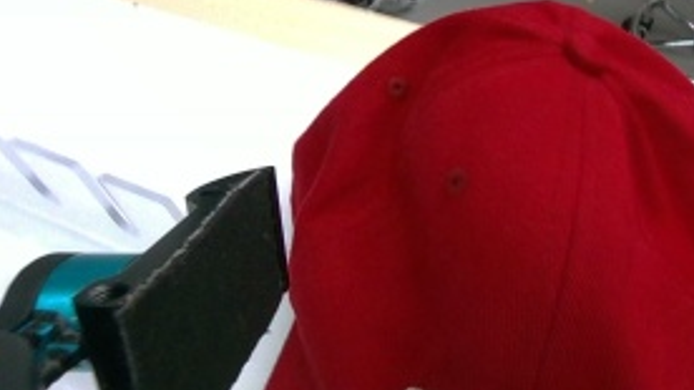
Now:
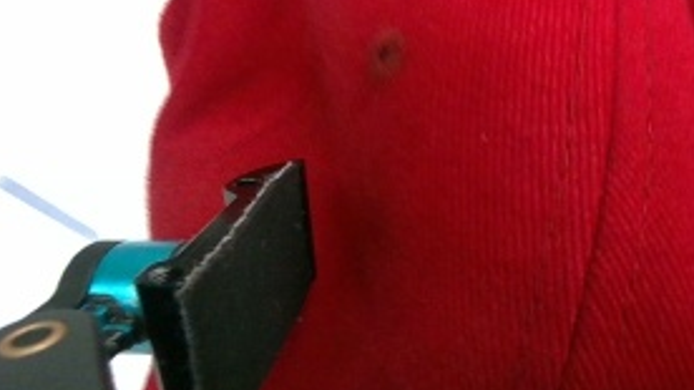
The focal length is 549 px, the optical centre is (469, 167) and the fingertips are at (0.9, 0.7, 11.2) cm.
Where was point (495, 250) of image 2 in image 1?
[510, 285]
